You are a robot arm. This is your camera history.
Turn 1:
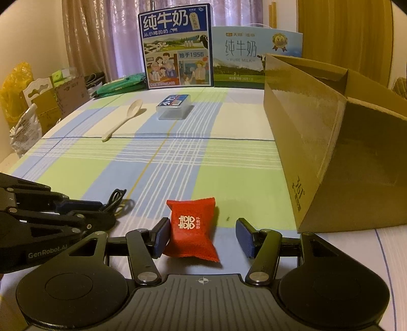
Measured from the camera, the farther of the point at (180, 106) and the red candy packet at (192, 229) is the point at (180, 106).
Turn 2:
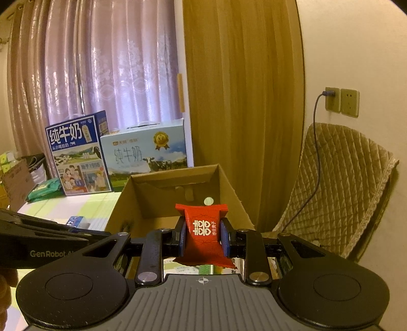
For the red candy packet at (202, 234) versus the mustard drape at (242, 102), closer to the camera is the red candy packet.
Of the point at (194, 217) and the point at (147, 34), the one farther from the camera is the point at (147, 34).
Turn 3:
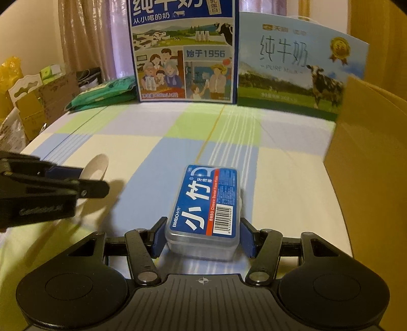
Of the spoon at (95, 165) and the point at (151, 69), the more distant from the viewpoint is the point at (151, 69).
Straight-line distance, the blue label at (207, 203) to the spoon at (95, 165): 133 mm.
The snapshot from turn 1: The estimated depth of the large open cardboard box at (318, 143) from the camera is 125 mm.
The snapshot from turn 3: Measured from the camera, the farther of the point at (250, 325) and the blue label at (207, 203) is the blue label at (207, 203).
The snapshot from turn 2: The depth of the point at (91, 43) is 1067 mm.
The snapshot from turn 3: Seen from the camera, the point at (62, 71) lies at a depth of 880 mm.
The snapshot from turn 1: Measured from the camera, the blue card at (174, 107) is 359 mm away.
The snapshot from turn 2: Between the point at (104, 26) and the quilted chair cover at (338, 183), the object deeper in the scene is the point at (104, 26).
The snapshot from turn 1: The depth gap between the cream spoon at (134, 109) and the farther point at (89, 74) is 1018 mm.
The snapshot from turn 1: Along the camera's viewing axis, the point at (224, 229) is 177 mm out.
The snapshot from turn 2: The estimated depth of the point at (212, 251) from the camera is 120 mm.
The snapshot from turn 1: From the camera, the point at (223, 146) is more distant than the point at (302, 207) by 132 mm.
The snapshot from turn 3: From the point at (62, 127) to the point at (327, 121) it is 596 mm.
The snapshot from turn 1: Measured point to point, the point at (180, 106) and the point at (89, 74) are 1756 mm apart.
